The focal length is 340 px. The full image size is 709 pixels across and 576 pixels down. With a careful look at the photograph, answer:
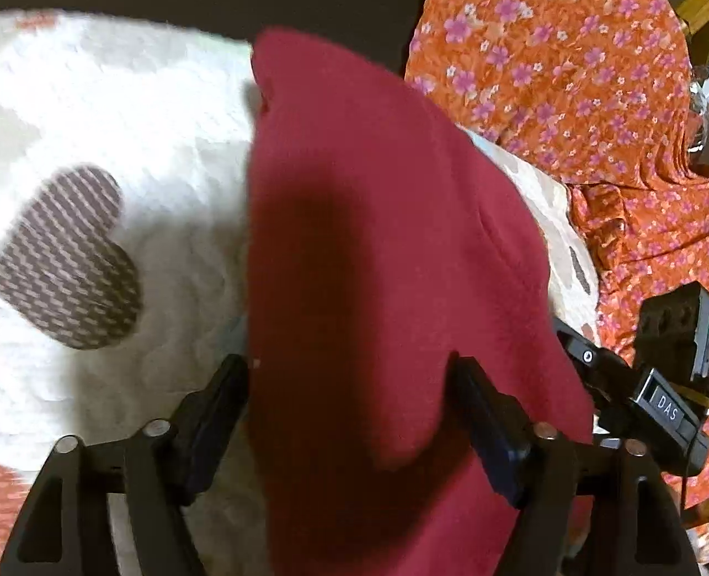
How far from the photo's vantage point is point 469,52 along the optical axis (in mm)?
281

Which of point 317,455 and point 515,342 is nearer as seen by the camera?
point 317,455

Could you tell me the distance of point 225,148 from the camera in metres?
0.158

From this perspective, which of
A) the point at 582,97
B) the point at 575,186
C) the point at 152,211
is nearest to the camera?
the point at 152,211

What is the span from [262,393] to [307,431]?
0.020 meters

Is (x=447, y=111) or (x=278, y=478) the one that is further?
(x=447, y=111)

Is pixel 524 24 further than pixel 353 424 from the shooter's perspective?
Yes

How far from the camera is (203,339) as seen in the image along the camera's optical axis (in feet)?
0.403

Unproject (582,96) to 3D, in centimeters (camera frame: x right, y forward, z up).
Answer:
(32.0, 34.1, 26.4)

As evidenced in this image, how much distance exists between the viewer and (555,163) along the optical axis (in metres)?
0.482

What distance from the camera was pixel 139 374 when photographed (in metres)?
0.104

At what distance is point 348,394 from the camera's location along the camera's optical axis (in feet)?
0.337

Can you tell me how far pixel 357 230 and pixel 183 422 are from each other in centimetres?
8.3

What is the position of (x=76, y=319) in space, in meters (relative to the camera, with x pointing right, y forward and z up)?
(-0.103, 0.095, -0.012)

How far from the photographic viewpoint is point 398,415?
102 mm

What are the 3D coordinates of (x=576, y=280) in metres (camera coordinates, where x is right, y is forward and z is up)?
(0.319, 0.416, 0.009)

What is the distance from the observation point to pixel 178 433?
0.070 m

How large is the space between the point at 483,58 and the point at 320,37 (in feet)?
0.592

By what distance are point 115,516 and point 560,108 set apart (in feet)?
1.886

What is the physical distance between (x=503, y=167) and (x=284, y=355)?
1.286ft

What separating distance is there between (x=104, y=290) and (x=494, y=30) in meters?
0.387

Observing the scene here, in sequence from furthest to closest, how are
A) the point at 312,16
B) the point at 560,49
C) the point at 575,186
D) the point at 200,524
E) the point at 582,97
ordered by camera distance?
1. the point at 575,186
2. the point at 582,97
3. the point at 560,49
4. the point at 312,16
5. the point at 200,524

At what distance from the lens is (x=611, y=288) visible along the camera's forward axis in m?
0.494
